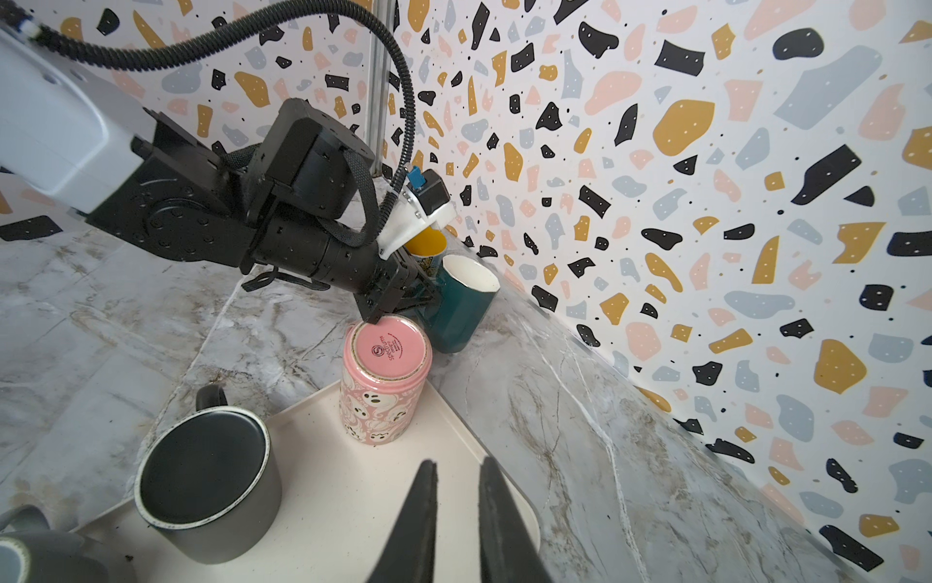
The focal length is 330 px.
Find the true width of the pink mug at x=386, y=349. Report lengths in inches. Around 2.9 in.
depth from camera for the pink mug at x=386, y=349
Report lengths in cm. Around 32.0 cm.
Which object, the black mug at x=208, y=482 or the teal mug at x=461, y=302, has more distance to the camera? The teal mug.
